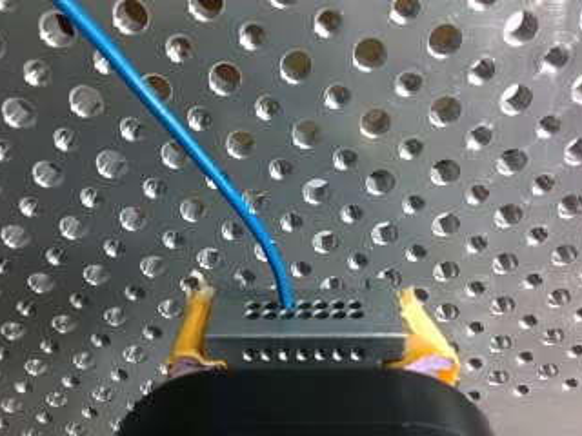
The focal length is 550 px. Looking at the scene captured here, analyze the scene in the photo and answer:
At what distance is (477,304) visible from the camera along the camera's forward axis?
0.659 ft

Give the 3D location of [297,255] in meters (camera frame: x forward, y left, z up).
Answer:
(0.187, -0.002, -0.013)

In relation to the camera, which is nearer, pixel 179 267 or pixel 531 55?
pixel 531 55

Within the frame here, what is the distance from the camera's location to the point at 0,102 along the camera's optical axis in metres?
0.157

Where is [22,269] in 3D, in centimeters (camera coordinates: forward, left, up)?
(19.0, 9.2, -1.8)

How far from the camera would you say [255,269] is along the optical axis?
0.191 metres

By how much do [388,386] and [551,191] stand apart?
0.119 metres

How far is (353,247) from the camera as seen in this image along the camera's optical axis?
18.6 cm

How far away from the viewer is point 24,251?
0.185 m

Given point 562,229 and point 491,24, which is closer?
point 491,24

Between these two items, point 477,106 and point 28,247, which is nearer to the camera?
point 477,106

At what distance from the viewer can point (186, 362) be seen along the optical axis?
112 millimetres

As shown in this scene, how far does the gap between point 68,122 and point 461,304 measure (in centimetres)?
14.6

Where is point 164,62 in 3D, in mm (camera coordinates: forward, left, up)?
(151, 34, 42)

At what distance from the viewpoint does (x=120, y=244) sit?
0.188 meters

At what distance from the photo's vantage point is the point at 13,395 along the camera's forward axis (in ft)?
0.738

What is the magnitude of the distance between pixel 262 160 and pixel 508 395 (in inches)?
5.88

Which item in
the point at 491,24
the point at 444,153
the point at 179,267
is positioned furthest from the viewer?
the point at 179,267

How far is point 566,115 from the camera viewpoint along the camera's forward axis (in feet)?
0.528

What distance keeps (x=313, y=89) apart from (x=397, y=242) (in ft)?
0.200

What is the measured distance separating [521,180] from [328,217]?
0.062 meters

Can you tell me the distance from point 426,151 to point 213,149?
6.4 cm

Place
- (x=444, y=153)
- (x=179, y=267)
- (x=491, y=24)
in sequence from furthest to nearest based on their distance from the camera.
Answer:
1. (x=179, y=267)
2. (x=444, y=153)
3. (x=491, y=24)
